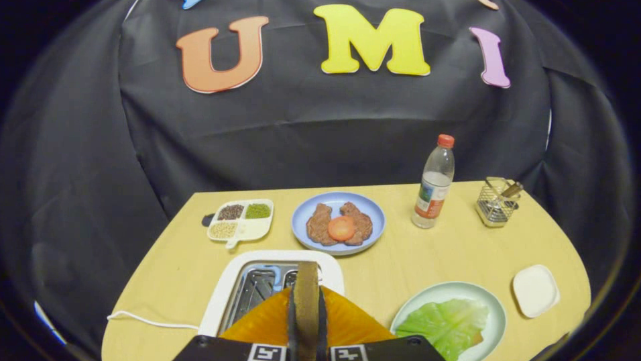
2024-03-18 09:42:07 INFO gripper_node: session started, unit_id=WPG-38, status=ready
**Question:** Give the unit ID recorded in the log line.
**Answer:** WPG-38

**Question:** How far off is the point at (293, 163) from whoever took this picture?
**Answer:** Somewhere near 72.6 cm.

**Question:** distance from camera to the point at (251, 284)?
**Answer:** That's 18.3 cm.

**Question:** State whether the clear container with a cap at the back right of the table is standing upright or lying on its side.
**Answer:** It is standing upright.

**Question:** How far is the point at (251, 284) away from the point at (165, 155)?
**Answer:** 72.5 cm or so.

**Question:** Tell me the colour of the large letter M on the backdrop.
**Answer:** Yellow

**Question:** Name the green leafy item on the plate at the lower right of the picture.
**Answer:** A lettuce leaf

